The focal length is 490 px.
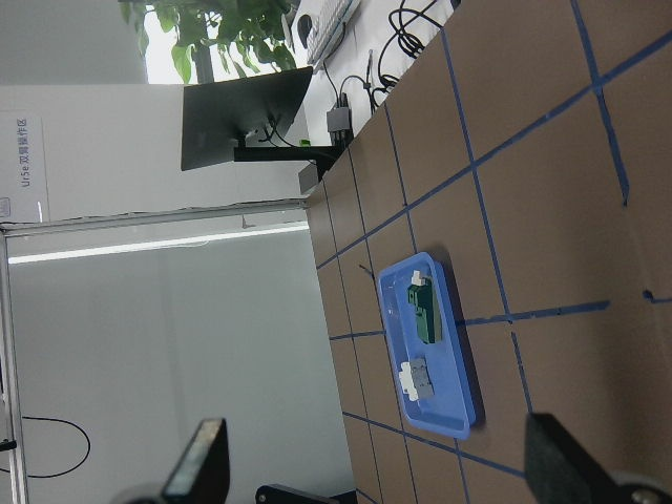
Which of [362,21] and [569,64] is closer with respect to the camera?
[569,64]

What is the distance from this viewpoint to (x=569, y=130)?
575mm

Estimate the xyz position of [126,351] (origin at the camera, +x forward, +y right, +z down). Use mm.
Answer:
(2154, -934, 438)

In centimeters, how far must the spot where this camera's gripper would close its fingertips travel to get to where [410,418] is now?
93.4

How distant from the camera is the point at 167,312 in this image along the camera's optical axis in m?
2.24

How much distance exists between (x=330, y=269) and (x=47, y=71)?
1.94 m

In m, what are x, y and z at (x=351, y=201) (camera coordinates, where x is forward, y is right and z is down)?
(1.265, 0.034, -0.132)

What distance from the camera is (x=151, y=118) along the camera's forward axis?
8.095 ft

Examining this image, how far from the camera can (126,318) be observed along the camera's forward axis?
2.18 meters

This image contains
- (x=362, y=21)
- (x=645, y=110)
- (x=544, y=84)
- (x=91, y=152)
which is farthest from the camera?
(x=91, y=152)

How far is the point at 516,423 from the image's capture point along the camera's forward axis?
739 millimetres

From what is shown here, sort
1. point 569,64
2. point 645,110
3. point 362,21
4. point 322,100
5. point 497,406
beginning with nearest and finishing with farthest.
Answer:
point 645,110 → point 569,64 → point 497,406 → point 362,21 → point 322,100

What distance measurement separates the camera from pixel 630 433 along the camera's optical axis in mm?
546

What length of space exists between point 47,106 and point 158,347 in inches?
50.07

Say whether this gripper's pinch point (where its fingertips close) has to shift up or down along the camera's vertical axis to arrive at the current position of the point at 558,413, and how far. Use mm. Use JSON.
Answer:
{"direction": "down", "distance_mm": 158}

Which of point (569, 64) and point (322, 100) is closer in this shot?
point (569, 64)

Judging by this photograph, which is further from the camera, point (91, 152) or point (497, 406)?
point (91, 152)

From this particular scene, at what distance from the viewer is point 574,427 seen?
2.054 feet

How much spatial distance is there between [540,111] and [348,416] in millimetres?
1144

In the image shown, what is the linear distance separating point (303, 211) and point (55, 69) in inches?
64.63

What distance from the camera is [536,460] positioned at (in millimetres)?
138

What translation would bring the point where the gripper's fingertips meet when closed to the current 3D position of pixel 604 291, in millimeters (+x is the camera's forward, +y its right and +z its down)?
(397, 292, -13)

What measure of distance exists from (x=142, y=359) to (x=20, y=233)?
0.87 m

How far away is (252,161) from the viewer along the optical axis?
4.562 feet

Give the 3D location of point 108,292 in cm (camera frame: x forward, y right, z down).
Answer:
(217.2, -102.1, 18.0)

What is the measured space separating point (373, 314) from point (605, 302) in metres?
0.70

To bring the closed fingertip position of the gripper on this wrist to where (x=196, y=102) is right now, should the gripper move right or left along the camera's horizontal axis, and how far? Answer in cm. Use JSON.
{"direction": "left", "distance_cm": 34.5}
